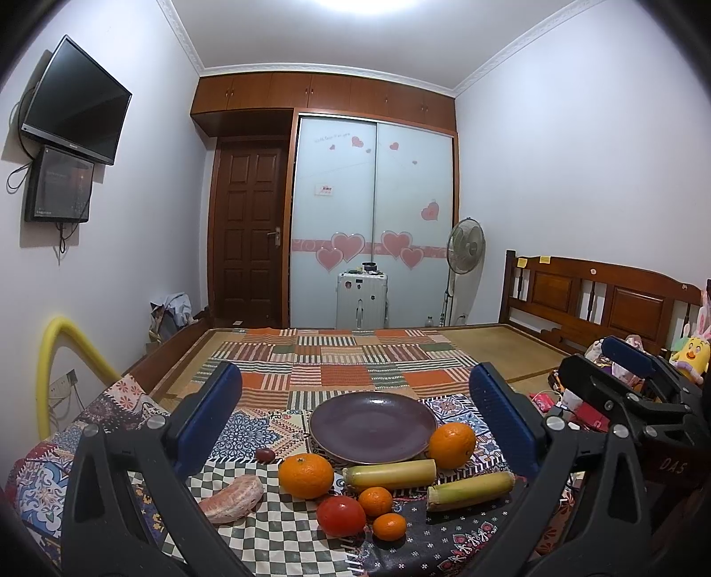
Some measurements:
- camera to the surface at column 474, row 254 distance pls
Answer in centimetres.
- approx. 193.3 centimetres
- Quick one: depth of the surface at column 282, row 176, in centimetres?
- approx. 263.1 centimetres
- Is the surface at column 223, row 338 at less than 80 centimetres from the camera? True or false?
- false
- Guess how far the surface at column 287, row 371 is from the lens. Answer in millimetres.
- approx. 972 millimetres
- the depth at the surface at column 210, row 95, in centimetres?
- approx. 179.9 centimetres
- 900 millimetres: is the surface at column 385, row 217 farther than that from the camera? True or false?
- true
